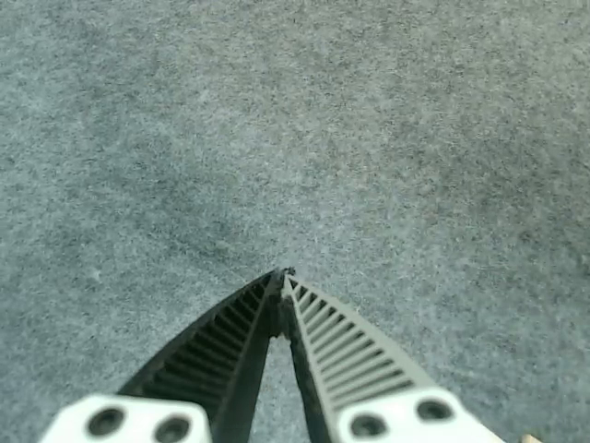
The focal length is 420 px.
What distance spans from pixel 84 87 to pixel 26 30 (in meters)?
0.055

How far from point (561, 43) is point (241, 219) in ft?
0.759

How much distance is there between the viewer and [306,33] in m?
0.251

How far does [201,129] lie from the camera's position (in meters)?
0.223

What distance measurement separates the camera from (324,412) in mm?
80

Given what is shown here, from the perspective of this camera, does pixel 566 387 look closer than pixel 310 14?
Yes

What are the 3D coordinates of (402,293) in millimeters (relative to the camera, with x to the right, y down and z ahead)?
(51, 35, 198)

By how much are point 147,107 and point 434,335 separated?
18.7cm

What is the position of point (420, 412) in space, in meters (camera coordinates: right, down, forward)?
(0.023, 0.034, 0.075)

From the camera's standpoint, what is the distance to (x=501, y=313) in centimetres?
19.8

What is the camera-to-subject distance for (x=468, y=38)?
25.8 centimetres

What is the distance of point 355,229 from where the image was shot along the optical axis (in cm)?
20.8

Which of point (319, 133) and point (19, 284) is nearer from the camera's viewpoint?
point (19, 284)

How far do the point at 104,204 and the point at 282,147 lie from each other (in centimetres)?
9.4

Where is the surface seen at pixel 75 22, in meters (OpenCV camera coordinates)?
(-0.128, -0.115, 0.242)

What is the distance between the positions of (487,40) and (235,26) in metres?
0.155

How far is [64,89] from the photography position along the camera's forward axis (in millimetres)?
226

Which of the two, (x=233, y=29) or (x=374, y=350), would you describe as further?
(x=233, y=29)

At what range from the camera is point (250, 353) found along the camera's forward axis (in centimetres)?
10.0

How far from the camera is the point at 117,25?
0.244 metres

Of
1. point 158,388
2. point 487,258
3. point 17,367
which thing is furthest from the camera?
point 487,258

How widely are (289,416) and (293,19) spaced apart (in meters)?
0.219

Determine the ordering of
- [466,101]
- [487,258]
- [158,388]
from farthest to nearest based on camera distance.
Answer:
[466,101] > [487,258] > [158,388]
